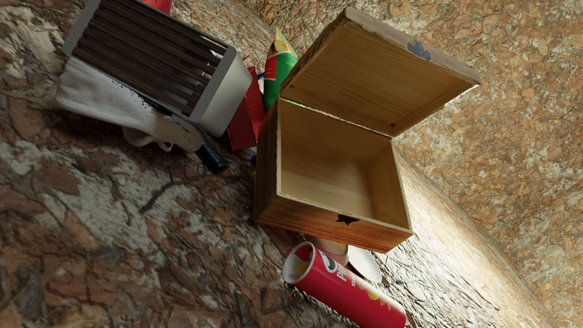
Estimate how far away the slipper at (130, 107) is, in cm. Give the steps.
Opposite edges: (59, 77), (195, 151)
Actual size parallel to the image plane ≈ 22.3 cm
Size in the image = sqrt((195 - 59)^2 + (151 - 77)^2) = 155 px
Focal length ≈ 420 px
Depth = focal length * actual size / size in the image = 420 * 22.3 / 155 = 60.4 cm
